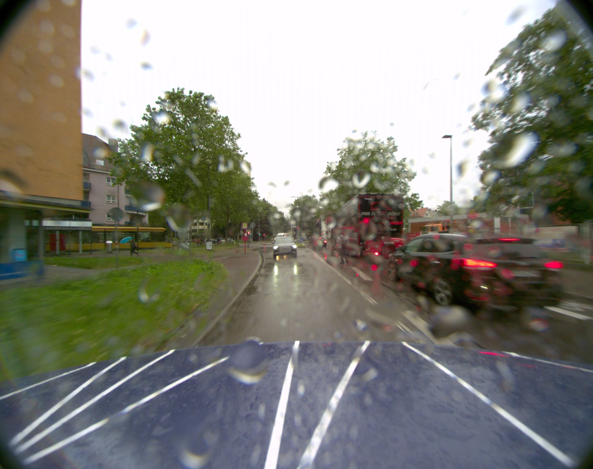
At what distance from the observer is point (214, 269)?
8495 mm

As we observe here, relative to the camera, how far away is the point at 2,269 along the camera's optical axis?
6807mm

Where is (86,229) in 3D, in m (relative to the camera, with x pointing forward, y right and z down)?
(19.54, -19.85, -0.66)

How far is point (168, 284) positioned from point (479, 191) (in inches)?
713

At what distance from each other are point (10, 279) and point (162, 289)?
637 centimetres

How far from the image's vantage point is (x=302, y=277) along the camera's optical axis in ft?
28.7

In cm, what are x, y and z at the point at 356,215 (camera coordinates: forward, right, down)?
(1218, 341, -126)

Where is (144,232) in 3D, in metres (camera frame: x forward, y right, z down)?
(24.68, -18.21, -0.56)

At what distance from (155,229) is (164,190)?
29.6 feet

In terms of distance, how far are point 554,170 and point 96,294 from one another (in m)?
16.9

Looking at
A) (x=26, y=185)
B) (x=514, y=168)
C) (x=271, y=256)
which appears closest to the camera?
(x=26, y=185)

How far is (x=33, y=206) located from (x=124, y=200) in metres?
34.2

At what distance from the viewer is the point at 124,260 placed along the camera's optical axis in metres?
12.8

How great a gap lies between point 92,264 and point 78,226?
12.6 m

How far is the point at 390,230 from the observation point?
443 inches

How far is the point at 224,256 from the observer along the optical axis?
18781mm

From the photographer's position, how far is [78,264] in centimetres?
1159

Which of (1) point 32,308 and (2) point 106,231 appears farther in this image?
(2) point 106,231

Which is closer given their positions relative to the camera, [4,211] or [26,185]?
[4,211]

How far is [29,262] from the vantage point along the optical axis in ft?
24.6

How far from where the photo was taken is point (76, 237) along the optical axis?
2092 centimetres

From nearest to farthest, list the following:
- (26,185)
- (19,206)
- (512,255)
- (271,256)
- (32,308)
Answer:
1. (512,255)
2. (32,308)
3. (19,206)
4. (26,185)
5. (271,256)
